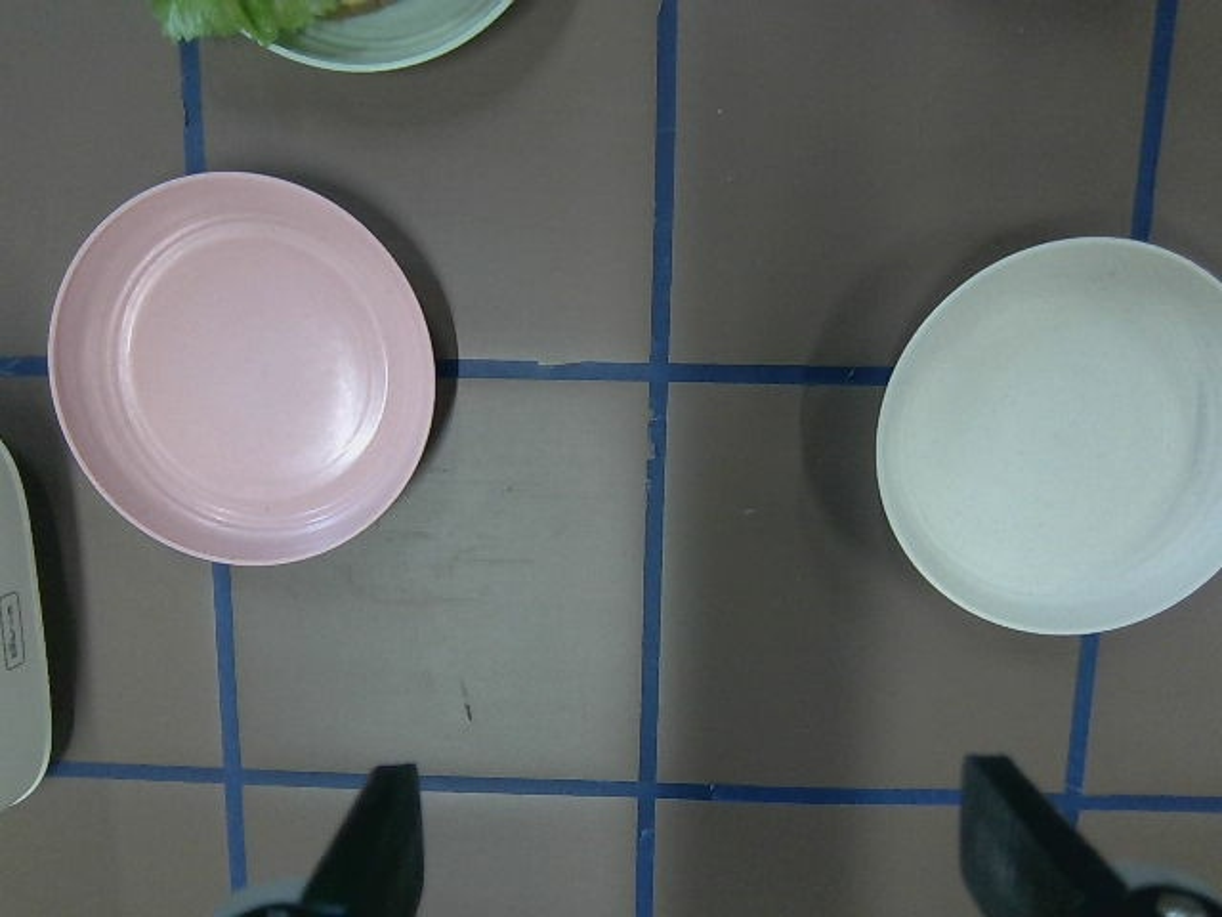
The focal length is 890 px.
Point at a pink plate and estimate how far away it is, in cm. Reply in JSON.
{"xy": [241, 367], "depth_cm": 48.4}
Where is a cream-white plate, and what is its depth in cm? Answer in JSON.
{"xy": [1058, 434], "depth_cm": 46.9}
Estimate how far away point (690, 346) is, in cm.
47.5
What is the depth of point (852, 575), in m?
0.500
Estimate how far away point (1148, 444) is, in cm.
46.7
